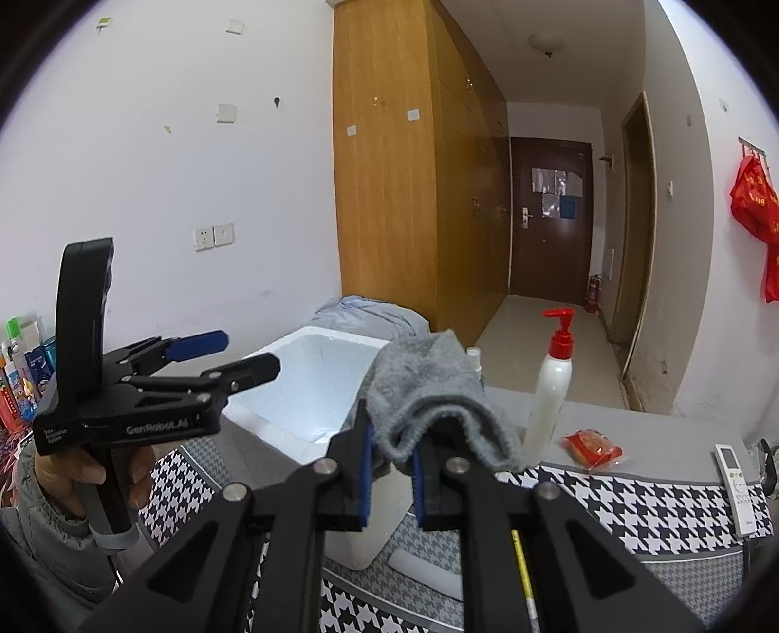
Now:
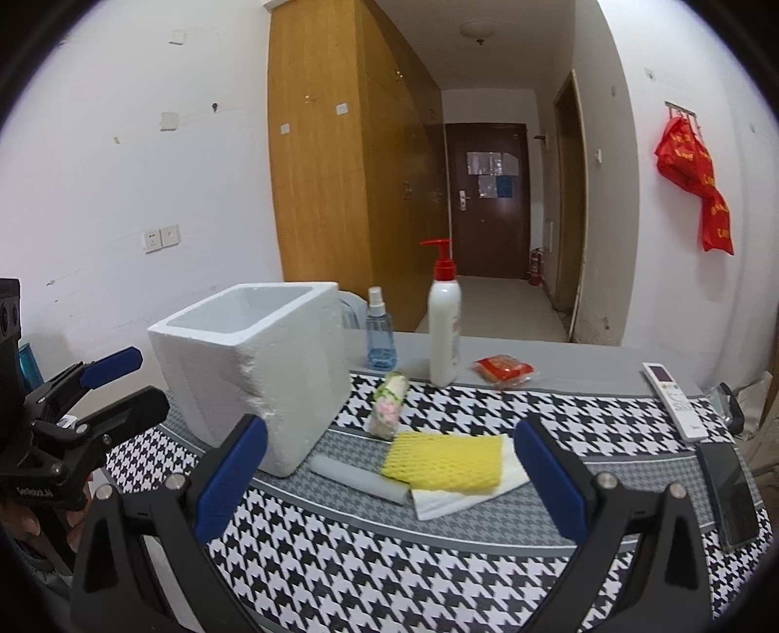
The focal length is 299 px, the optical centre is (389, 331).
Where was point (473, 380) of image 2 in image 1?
[562, 459]
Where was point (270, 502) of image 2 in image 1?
[341, 597]
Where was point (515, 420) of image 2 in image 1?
[601, 513]
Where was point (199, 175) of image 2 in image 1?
[259, 173]
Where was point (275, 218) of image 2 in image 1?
[337, 224]
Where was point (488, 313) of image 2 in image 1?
[544, 340]
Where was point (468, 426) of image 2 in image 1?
hidden
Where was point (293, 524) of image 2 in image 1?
[367, 624]
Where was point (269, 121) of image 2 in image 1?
[334, 123]
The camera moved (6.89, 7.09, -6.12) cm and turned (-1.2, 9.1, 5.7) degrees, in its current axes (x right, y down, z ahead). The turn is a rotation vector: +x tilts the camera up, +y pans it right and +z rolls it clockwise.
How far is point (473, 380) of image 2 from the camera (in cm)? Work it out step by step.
In image 1: (562, 459)
Lens distortion: too large to triangulate
Depth ≈ 41.8 cm
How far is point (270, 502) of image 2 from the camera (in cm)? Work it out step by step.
In image 1: (341, 597)
Lens distortion: too large to triangulate
Depth ≈ 24.4 cm
